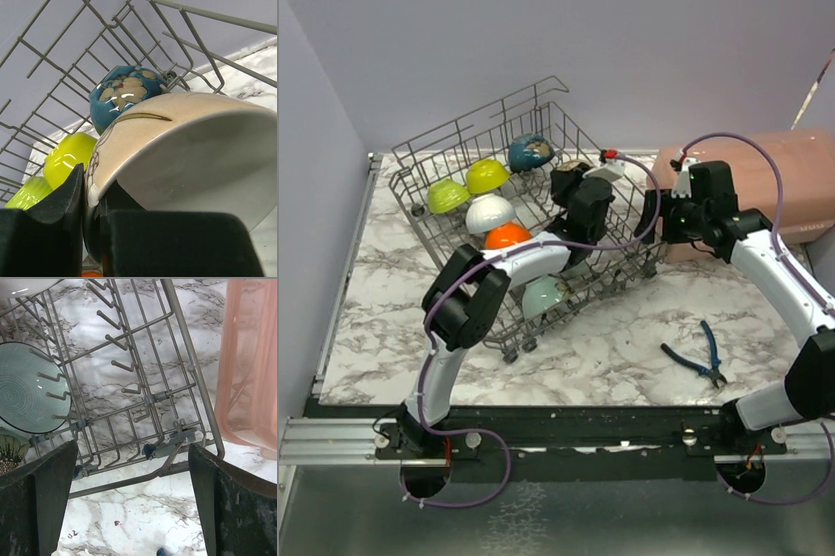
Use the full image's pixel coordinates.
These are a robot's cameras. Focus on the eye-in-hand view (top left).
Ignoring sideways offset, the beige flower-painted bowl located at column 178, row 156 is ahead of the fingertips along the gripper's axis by 1.6 cm.
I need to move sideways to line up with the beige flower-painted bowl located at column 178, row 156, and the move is 6.1 cm right.
